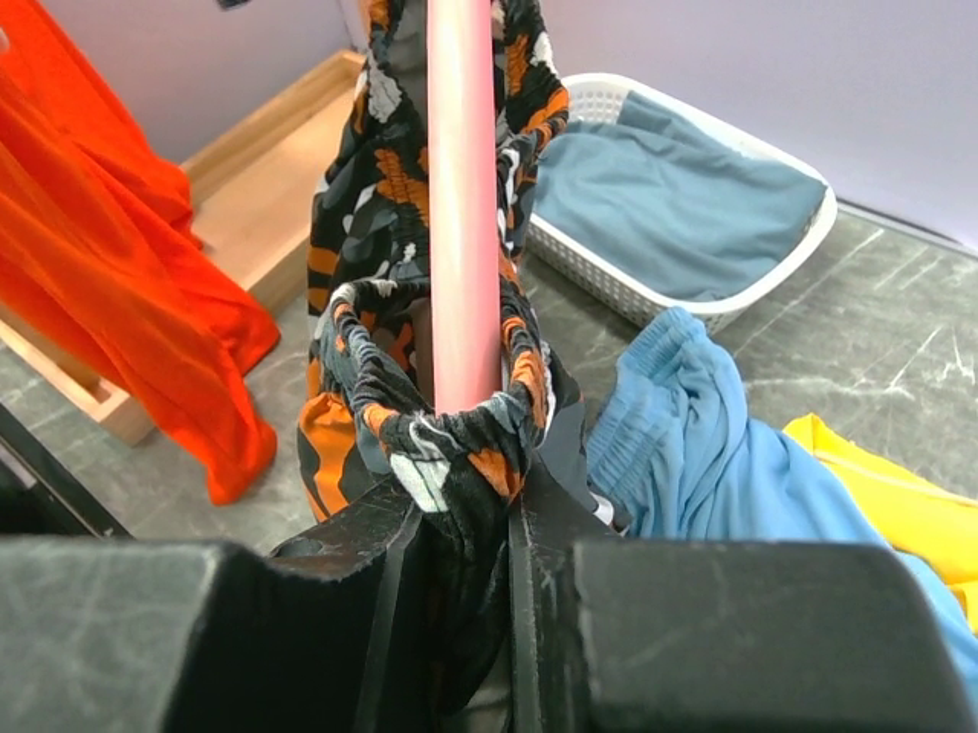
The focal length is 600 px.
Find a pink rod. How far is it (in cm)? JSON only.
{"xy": [460, 23], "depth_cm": 11.6}
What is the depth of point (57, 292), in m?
0.365
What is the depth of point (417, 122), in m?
0.232
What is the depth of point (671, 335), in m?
0.493
